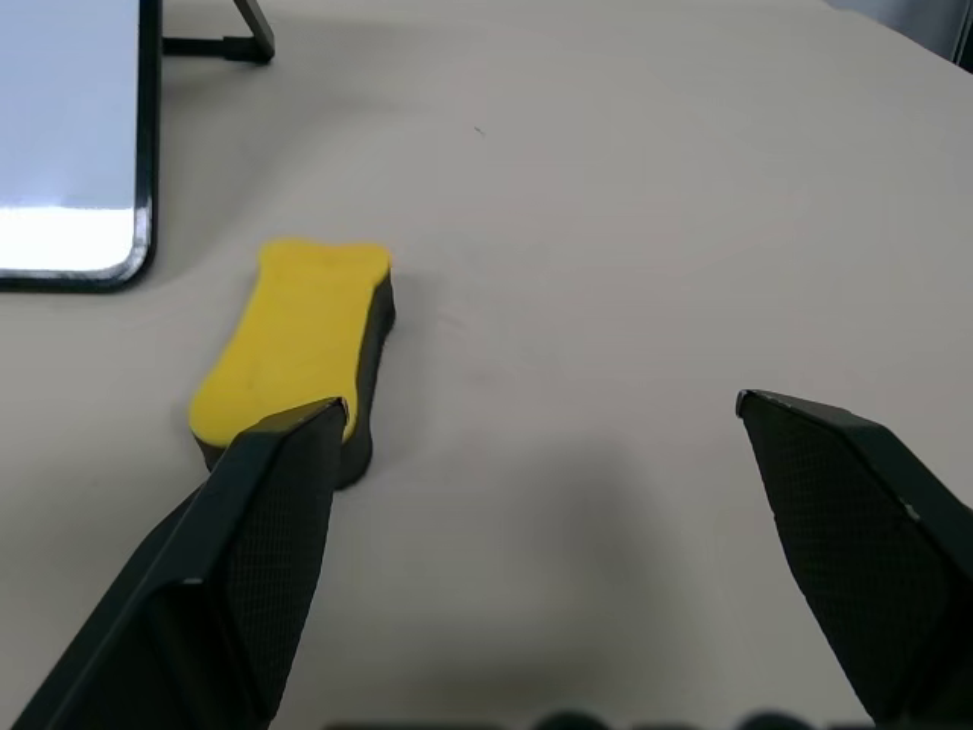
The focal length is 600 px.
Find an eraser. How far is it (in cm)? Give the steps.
Pixel: (297, 345)
Opposite edges: (229, 338), (377, 365)
Size in the image = √((377 − 229)² + (365 − 338)²) = 150 px
Real size ≈ 3.4 cm
Distance = focal length × real size / size in the image = 600 × 3.4 / 150 = 13.6 cm
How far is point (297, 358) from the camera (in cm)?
13.0
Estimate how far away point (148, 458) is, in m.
0.130
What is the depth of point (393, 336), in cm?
15.7
